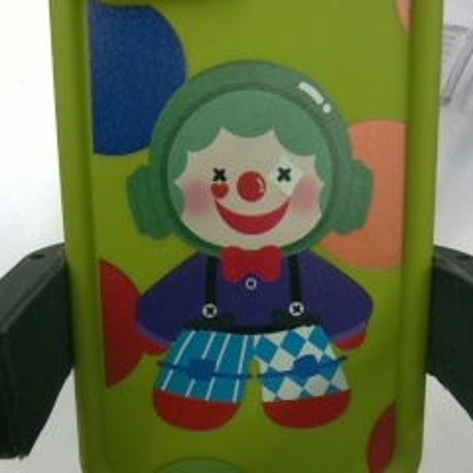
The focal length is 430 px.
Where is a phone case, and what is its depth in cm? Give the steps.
Pixel: (247, 107)
Endpoints: (66, 236), (430, 236)
Size in the image = 430 − 66 = 364 px
True size ≈ 6.6 cm
Distance from the camera = focal length × true size ÷ size in the image = 430 × 6.6 ÷ 364 = 7.8 cm
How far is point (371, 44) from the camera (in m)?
0.07
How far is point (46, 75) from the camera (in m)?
0.28
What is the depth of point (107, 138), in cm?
7.4
